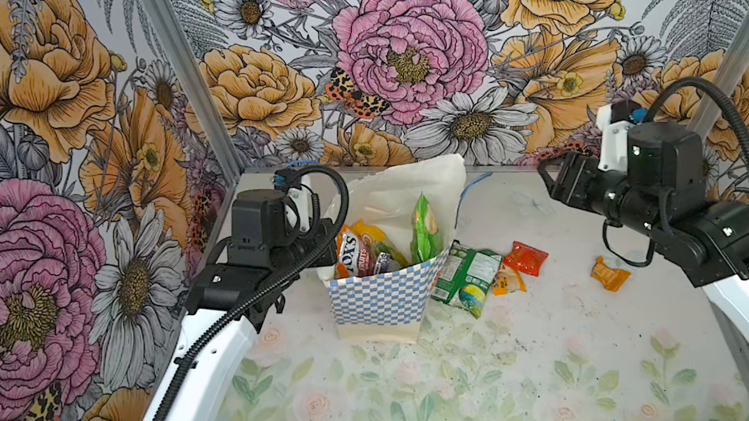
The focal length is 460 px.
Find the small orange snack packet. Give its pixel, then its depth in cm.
(613, 280), 101.2 cm
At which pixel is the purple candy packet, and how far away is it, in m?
(384, 264), 0.857 m
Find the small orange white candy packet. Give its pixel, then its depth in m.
(508, 279), 1.000 m
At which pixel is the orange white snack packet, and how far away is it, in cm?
(346, 258), 83.8 cm
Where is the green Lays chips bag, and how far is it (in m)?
(425, 244), 0.844 m
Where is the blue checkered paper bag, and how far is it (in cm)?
(391, 306), 78.1 cm
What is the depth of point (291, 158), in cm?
123.5
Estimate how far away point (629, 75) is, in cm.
106.2
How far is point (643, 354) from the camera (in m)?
0.942
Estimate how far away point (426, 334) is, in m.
0.933
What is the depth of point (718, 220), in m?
0.445
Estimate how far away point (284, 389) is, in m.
0.864
